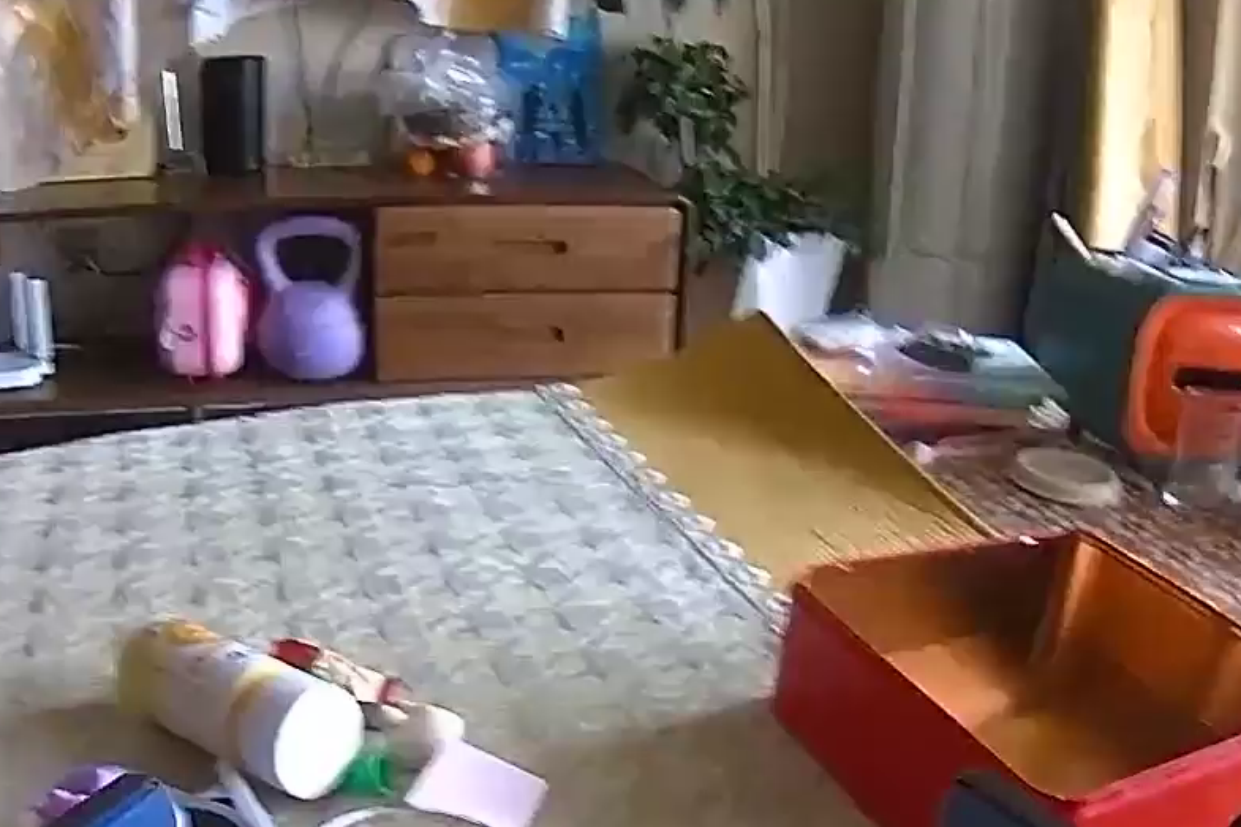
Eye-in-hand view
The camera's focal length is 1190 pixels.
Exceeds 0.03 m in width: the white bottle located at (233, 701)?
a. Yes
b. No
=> a
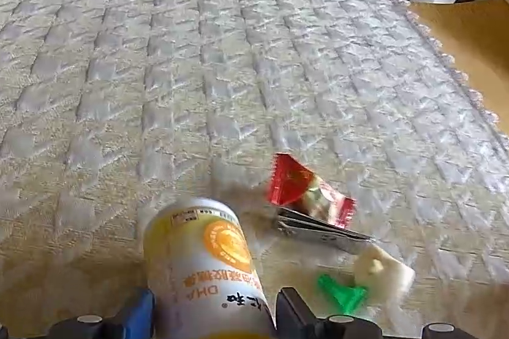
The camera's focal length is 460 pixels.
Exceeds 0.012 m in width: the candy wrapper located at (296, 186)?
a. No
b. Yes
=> b
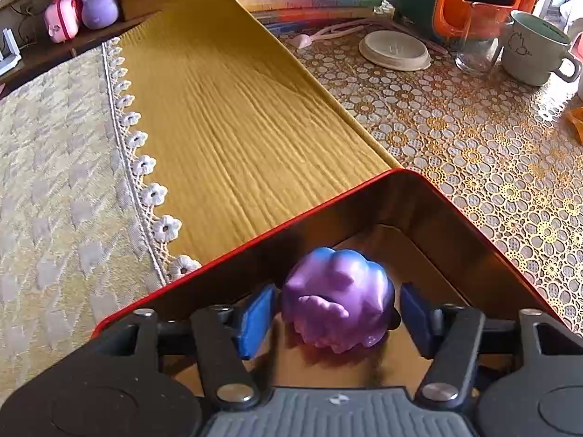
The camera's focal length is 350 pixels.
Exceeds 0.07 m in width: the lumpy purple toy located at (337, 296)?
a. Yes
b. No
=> b
